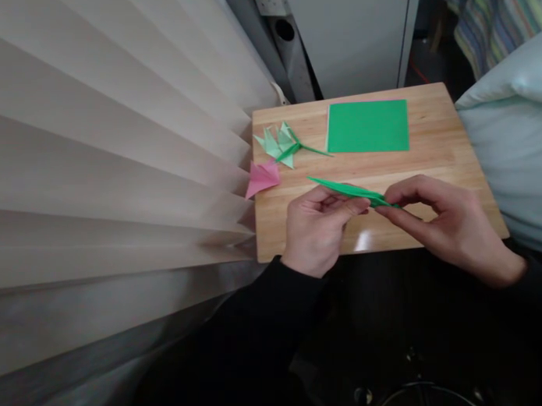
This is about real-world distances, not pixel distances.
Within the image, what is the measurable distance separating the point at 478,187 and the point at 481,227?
23.3cm

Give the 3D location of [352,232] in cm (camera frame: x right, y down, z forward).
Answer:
(13.8, 6.8, 41.1)

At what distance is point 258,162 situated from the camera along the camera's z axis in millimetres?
494

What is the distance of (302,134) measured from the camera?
47.4cm

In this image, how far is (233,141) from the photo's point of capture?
0.478m

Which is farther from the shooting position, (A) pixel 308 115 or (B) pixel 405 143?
(A) pixel 308 115

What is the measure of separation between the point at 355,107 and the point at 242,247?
43.6 cm

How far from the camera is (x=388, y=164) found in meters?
0.395

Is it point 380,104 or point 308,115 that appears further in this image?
point 308,115

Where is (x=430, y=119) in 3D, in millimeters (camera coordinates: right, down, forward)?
(284, -202, 381)

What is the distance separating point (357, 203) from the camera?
0.738 ft

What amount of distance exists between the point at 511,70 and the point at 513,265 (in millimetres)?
363

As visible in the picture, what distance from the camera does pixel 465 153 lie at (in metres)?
0.347

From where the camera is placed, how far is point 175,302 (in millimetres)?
362

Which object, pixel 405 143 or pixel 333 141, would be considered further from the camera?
pixel 333 141

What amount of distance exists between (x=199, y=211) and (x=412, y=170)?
0.343 m

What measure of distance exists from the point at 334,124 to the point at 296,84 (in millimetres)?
453

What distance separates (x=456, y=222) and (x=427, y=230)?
0.026 metres

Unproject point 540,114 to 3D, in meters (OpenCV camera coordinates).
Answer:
(0.388, -0.172, 0.260)

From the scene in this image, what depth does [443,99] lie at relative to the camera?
1.241 feet

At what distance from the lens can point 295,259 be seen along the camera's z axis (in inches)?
9.43
